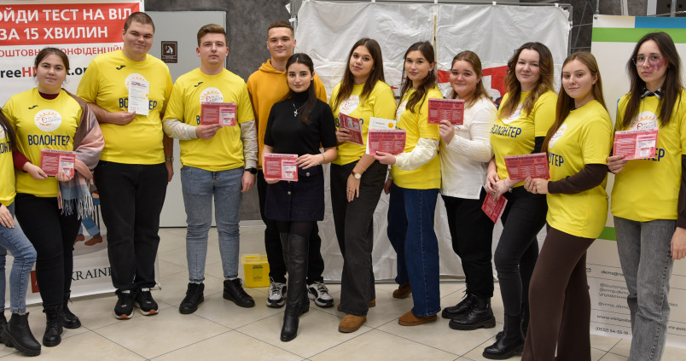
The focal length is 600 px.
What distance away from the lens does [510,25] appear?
14.9 ft

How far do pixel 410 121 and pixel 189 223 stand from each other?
154 centimetres

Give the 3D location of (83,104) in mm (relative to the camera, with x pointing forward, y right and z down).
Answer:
(3372, -1490, -435)

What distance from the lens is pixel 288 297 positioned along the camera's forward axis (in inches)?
140

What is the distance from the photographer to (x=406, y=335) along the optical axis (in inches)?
140

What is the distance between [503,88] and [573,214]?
2.07m

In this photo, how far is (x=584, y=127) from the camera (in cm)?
263

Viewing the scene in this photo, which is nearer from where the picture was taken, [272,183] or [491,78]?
[272,183]

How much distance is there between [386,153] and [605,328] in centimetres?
154

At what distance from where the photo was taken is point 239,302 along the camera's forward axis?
13.0ft

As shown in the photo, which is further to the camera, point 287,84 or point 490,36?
point 490,36

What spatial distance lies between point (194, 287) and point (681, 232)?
2776 mm

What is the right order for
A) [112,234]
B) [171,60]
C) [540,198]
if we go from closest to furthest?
[540,198] < [112,234] < [171,60]

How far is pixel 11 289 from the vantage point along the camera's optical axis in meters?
3.18

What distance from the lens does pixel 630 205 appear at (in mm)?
2600

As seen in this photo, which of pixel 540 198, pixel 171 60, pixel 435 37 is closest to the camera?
pixel 540 198

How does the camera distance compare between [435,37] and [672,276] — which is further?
[435,37]

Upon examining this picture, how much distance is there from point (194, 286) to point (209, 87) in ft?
4.29

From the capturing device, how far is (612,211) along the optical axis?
2.72 meters

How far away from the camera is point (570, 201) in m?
2.68

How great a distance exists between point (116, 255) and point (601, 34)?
9.87 ft

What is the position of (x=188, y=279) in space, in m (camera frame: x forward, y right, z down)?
(4.20, -1.09, 0.70)

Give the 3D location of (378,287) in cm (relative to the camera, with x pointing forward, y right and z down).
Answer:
(449, 26, 79)
